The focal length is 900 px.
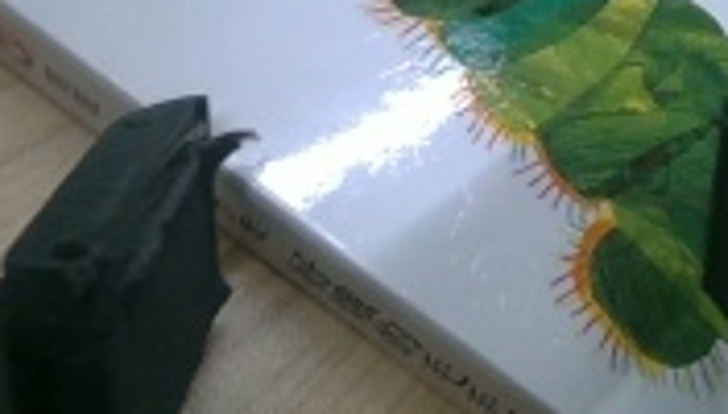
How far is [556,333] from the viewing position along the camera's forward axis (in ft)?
0.307

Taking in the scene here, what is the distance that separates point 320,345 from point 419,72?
1.50 inches

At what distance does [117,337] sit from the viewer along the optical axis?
0.066m

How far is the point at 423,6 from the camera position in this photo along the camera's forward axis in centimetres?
10.7

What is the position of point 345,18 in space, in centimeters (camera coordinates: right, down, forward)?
(-0.2, -2.2, 10.2)

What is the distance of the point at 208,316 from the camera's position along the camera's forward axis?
3.50 inches

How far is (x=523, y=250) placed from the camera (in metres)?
0.096

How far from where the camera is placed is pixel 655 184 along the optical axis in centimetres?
10.4

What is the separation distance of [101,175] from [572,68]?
6.0cm

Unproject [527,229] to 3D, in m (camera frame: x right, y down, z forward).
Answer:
(0.018, 0.002, 0.097)

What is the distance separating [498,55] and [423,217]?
0.025 m

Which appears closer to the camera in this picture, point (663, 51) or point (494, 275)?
point (494, 275)

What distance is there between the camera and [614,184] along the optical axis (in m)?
0.102

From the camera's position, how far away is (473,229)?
0.095 metres

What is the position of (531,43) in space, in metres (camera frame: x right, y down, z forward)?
(0.021, -0.020, 0.110)

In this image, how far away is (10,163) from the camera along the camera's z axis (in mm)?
116

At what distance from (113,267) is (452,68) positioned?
50 millimetres

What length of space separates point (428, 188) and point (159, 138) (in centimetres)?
2.9

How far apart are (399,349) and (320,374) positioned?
0.013m
